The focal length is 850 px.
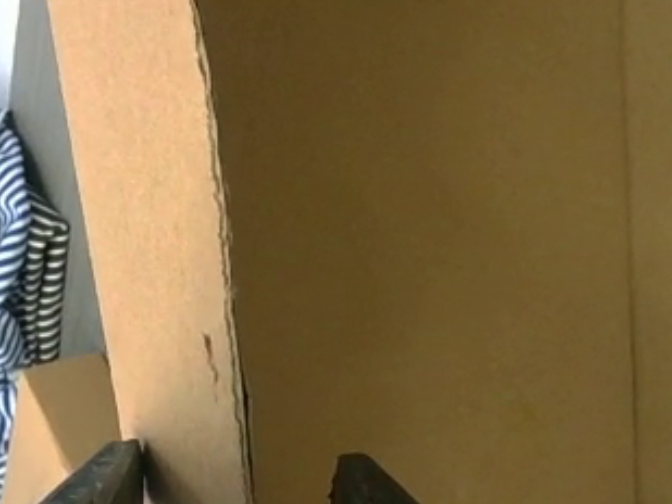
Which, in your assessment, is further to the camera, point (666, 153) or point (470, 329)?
point (666, 153)

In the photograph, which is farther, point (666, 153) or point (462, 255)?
point (666, 153)

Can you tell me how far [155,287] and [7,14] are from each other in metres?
0.580

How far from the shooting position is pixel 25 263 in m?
0.605

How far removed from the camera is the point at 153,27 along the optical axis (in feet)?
0.364

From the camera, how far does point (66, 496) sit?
0.358 ft

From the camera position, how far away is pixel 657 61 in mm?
253

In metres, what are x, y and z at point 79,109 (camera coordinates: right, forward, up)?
(-0.042, 0.141, 0.023)

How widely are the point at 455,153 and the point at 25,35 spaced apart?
49.0 centimetres

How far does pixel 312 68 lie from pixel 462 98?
0.046 meters

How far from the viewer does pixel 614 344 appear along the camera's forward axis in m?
0.258

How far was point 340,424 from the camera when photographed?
0.616ft

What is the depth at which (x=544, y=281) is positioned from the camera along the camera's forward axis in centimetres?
23.6

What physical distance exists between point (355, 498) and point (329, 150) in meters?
0.090

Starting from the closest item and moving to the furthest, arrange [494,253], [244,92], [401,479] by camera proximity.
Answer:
[244,92] → [401,479] → [494,253]

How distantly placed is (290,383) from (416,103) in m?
0.071

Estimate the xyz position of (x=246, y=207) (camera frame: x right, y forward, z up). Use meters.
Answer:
(-0.018, 0.172, 0.009)

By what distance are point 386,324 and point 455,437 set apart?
3.9cm

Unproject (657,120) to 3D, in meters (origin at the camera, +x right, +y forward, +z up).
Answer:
(0.089, 0.254, 0.036)

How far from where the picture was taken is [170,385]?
0.420 feet

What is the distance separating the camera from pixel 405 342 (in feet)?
0.659

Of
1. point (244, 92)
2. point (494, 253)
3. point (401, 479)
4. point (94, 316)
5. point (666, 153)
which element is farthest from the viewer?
point (94, 316)

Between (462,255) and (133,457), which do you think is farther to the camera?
(462,255)
